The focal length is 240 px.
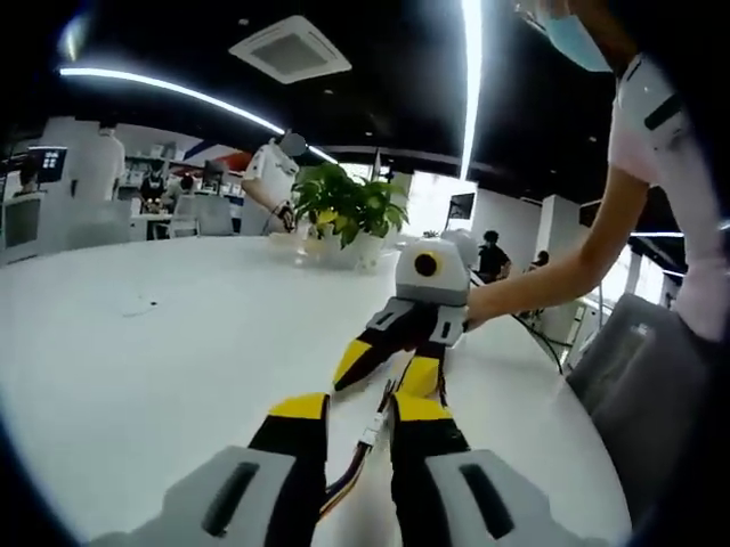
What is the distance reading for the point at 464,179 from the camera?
5.03 meters

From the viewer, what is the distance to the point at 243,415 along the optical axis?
138mm

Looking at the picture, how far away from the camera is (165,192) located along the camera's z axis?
8.846ft

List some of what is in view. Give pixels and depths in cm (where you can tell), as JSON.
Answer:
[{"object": "small white connector", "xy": [373, 430], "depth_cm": 14.7}, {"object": "white table", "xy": [148, 353]}, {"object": "green plant", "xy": [346, 205], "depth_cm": 64.1}]

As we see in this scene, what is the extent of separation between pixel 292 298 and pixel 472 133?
369.7 centimetres

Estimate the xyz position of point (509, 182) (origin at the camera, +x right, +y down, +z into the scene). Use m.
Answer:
(3.361, -2.320, 4.435)

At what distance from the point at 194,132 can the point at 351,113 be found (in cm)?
382.1

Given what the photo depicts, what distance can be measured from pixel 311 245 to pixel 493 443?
25.18 inches

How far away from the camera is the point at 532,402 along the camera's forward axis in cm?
19.7

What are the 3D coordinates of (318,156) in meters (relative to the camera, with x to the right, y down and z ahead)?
(-1.138, -3.250, 5.476)

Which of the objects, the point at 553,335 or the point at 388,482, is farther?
the point at 553,335

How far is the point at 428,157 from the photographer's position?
4.68 meters

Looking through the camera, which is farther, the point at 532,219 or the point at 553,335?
the point at 532,219

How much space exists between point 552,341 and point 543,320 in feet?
1.32

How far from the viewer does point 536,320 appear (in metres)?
3.23

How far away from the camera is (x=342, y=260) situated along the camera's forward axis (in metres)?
0.70

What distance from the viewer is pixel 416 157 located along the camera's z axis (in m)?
4.93

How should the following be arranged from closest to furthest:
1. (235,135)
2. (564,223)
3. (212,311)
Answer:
(212,311), (564,223), (235,135)
